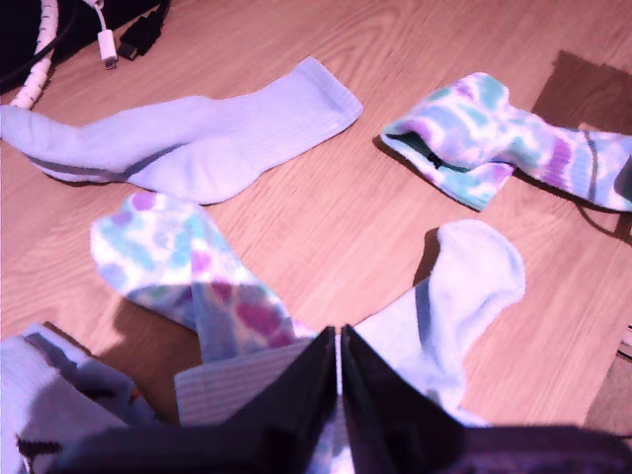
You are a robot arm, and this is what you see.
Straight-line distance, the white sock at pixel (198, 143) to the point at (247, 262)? approximately 9.0 centimetres
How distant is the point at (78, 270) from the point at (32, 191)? approximately 6.9 centimetres
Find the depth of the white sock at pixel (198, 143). approximately 30.8 centimetres
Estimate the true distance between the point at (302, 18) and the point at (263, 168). approximately 16.4 centimetres
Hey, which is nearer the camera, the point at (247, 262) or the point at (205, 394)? the point at (205, 394)
